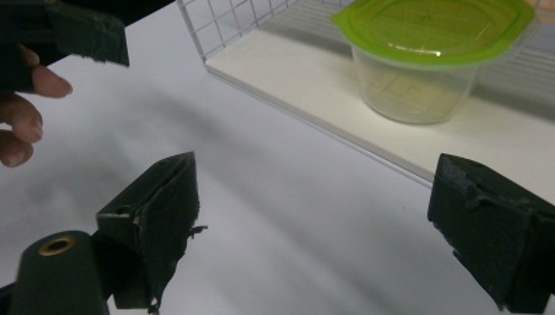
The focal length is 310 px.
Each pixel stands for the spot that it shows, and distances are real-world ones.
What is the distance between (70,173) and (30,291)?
25.3cm

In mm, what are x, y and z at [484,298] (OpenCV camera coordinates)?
(103, 71, 149)

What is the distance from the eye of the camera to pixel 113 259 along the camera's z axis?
65 mm

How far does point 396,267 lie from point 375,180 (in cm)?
5.9

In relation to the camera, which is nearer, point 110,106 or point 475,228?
point 475,228

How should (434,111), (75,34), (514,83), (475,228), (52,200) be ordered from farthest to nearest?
(52,200) > (514,83) > (434,111) > (75,34) > (475,228)

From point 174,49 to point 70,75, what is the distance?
13.4 cm

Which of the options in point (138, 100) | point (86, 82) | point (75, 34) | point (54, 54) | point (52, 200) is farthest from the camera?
point (54, 54)

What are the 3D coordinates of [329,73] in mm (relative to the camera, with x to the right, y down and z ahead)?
(46, -73, 266)

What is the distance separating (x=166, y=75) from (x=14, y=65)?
0.184 m

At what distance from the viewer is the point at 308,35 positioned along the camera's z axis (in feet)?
1.027

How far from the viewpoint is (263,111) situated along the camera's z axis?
0.272 m

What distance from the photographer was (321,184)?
211 millimetres

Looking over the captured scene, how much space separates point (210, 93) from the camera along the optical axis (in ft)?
0.998

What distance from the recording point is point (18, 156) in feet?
0.596

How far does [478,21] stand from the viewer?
17.6 centimetres

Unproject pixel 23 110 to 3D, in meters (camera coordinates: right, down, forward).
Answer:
(-0.144, -0.027, 0.174)

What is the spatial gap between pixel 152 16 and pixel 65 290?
0.494 m

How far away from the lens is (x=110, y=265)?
6.6 centimetres

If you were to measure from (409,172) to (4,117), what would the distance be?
246 mm

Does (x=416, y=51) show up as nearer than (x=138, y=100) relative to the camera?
Yes

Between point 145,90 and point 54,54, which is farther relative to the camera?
point 54,54

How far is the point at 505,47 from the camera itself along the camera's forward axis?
0.501 feet
